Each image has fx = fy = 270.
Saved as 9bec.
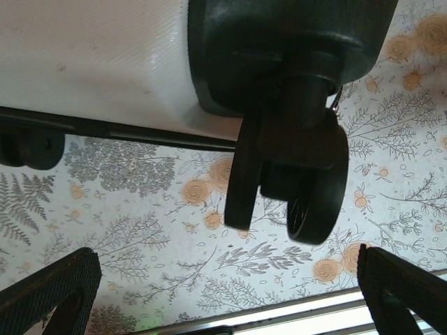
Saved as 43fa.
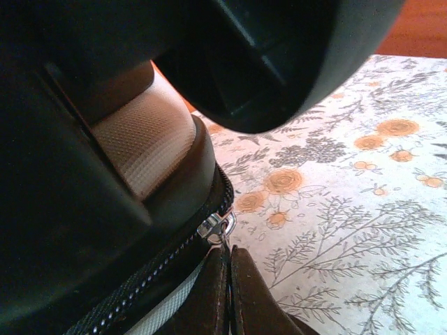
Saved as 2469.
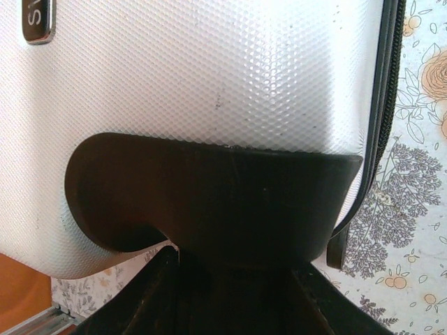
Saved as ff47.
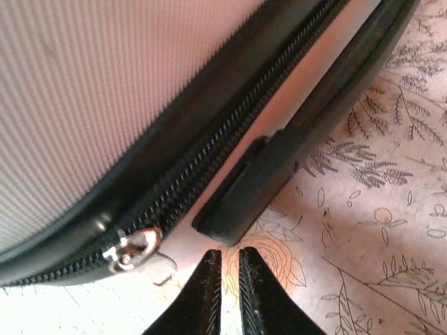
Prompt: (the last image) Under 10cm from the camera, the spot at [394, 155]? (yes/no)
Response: no

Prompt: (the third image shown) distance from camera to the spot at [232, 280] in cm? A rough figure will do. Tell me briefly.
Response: Somewhere near 7cm.

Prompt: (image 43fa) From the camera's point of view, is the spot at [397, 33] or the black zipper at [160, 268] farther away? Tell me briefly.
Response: The spot at [397, 33] lies farther out.

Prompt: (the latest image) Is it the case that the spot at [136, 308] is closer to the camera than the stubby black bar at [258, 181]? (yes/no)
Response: no

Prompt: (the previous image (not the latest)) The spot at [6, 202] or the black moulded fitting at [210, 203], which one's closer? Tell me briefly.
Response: Looks like the black moulded fitting at [210, 203].

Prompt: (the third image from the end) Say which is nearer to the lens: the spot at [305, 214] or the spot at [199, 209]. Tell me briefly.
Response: That's the spot at [199, 209].

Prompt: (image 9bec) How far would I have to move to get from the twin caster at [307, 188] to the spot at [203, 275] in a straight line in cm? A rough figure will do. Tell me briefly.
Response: It's about 25cm.

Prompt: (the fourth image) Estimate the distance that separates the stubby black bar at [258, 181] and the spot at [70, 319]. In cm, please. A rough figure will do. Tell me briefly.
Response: It's about 16cm.

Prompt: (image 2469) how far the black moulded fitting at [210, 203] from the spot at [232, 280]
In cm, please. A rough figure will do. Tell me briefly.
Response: 2cm

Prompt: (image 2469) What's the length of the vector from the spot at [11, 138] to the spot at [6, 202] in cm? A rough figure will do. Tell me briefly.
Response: Approximately 2cm.

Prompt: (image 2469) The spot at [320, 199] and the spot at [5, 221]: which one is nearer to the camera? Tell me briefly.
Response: Closer: the spot at [320, 199]

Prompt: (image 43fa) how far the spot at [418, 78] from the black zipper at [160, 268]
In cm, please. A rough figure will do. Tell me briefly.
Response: About 45cm.

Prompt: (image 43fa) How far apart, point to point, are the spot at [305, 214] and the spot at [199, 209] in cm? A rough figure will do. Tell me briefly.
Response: My estimate is 16cm.

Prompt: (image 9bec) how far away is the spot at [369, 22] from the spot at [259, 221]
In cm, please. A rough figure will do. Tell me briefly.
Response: roughly 25cm

